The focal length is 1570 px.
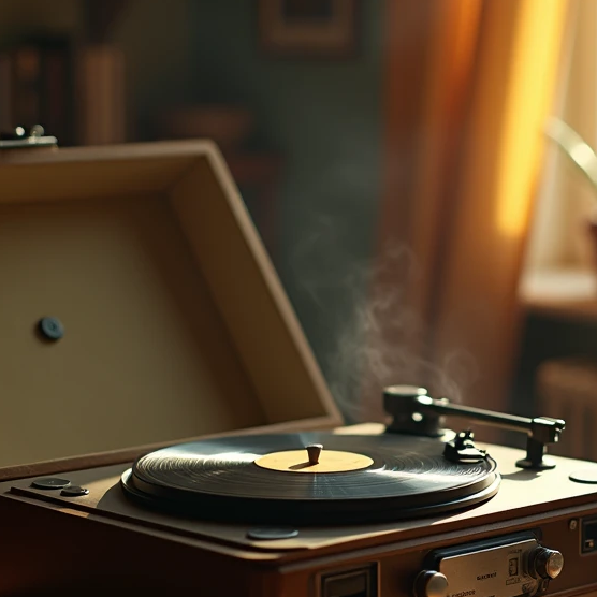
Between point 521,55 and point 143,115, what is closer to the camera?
point 521,55

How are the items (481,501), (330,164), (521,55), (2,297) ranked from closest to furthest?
(481,501), (2,297), (521,55), (330,164)

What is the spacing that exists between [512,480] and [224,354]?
469 millimetres

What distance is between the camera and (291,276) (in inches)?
127

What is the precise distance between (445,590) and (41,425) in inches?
19.6

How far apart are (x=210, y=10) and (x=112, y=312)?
6.03 feet

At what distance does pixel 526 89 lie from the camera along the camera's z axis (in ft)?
8.62

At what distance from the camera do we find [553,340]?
282cm

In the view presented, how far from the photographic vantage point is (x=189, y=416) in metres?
1.62

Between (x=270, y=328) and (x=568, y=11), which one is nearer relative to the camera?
(x=270, y=328)

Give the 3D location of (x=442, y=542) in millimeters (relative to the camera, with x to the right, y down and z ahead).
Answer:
(109, 184, 1183)

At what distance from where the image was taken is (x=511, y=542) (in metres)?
1.23

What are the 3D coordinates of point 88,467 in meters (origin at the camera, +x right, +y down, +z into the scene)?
(-0.19, 0.15, 1.42)

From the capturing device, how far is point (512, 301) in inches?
106

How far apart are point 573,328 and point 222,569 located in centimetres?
178

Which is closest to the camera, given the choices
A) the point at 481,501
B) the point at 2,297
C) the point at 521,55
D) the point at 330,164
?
the point at 481,501

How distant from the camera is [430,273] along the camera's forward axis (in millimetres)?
2765

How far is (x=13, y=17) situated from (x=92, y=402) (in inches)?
67.8

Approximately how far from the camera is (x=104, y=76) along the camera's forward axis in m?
3.01

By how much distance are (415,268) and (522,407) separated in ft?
1.11

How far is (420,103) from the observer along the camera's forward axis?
2.76m

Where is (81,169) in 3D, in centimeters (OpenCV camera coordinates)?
(-22, -13, 162)
